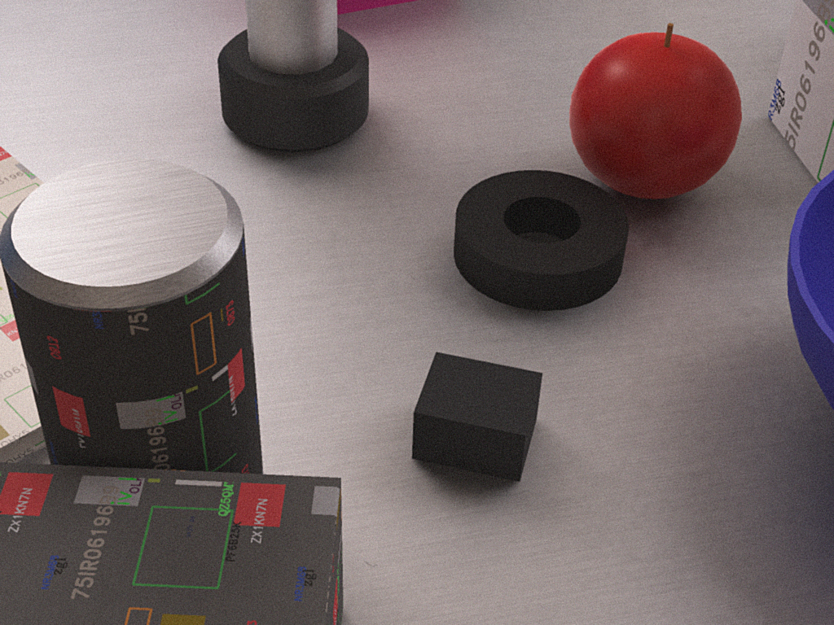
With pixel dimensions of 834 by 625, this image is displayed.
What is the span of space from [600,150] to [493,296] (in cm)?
8.3

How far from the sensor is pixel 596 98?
0.531 m

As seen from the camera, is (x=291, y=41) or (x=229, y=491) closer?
(x=229, y=491)

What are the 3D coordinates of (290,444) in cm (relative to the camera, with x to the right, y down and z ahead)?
(-4.5, 4.7, 44.7)

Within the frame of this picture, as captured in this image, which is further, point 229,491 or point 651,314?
point 651,314

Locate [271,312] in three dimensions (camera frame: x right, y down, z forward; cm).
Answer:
(-5.8, 0.0, 50.0)

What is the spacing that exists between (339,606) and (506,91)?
33.3cm

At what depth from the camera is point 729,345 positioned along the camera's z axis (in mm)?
493

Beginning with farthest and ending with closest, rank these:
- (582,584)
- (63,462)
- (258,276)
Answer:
1. (258,276)
2. (582,584)
3. (63,462)

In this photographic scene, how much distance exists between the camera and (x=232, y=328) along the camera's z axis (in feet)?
1.153

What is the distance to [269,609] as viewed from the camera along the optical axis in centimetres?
32.0

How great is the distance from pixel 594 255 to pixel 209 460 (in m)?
0.198

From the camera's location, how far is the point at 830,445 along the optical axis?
45.4 cm

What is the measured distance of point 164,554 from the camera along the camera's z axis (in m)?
0.332

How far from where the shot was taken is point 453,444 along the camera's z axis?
0.433 metres

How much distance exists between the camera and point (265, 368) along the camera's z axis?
47.6 cm

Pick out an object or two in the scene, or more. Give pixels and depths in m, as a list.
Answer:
- can [136, 318]: 0.325 m

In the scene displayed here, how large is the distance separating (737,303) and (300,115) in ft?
0.690
